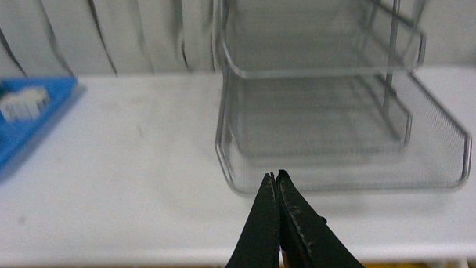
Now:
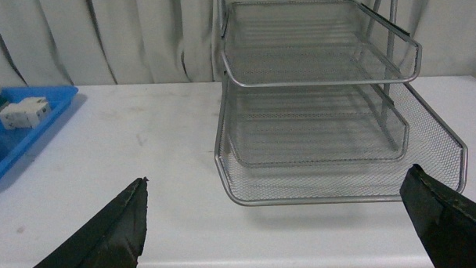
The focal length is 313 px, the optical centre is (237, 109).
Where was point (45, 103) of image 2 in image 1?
[45, 94]
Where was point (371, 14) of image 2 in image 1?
[374, 4]
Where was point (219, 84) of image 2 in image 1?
[220, 74]
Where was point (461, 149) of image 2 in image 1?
[465, 138]
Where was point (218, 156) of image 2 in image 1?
[219, 146]
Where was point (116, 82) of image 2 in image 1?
[116, 73]
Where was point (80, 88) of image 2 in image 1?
[79, 79]
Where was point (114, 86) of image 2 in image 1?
[114, 77]
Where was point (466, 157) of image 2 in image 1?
[469, 146]
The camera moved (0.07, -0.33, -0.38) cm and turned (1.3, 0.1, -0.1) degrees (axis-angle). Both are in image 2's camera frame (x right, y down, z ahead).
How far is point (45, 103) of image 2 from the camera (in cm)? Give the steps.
In image 1: (45, 94)
Lens distortion: small
Without the rotation = (45, 94) rotated by (-1.3, -0.1, 0.1) degrees = (44, 101)
Disparity in y = 101 - 103 = -2 px, too small to triangulate
Depth ≈ 61.3 cm
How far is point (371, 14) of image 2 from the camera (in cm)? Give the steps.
In image 1: (374, 4)
Lens distortion: small
Without the rotation = (374, 4) rotated by (-1.3, -0.1, 0.1) degrees = (373, 12)
Disparity in x = 373 - 371 = 2 px, too small to triangulate
Depth ≈ 54.8 cm
